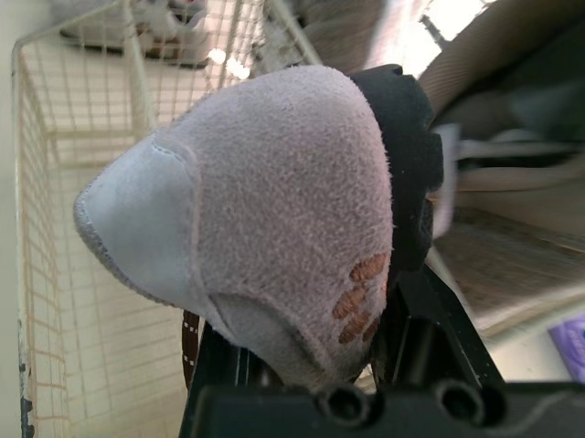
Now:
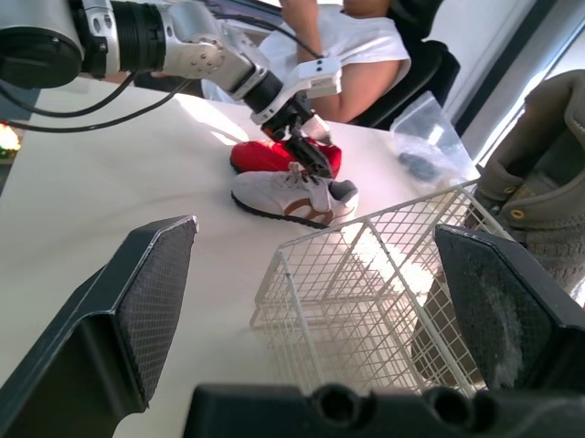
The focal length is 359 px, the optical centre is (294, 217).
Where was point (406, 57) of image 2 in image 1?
out of view
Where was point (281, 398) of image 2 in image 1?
on the gripper
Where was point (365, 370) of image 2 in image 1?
hidden
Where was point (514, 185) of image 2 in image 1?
out of view
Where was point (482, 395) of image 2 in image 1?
on the gripper
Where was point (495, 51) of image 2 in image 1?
out of view
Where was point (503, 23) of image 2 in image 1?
out of view
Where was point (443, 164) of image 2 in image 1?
out of view
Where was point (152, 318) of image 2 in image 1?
on the gripper
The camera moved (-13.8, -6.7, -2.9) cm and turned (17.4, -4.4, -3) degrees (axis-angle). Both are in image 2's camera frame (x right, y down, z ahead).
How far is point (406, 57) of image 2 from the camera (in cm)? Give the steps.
Match in image 1: out of view, so can't triangulate
Depth ≈ 92.4 cm
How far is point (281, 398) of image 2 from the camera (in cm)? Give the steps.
Match in image 1: it moves with the camera, so can't triangulate
Depth ≈ 4.6 cm
